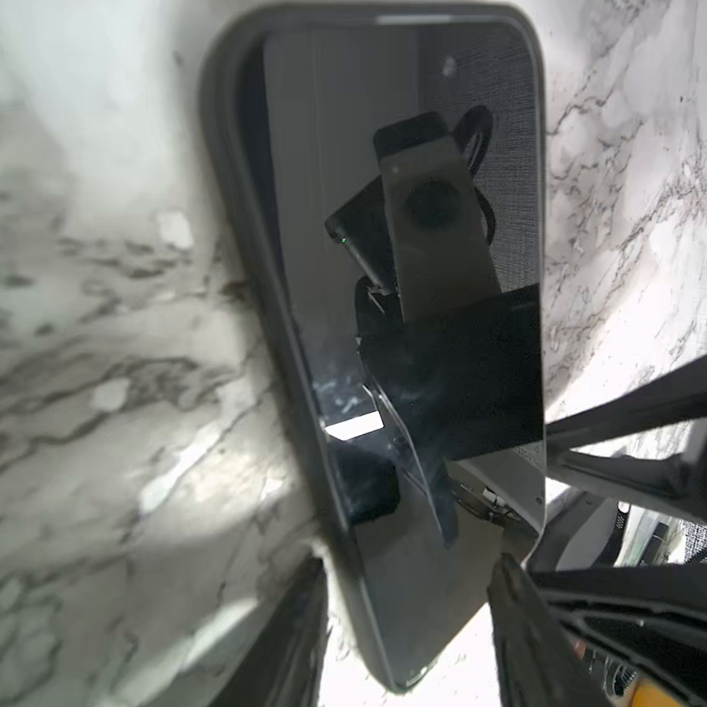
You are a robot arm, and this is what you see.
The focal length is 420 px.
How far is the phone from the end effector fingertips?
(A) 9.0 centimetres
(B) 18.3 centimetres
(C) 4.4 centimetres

A

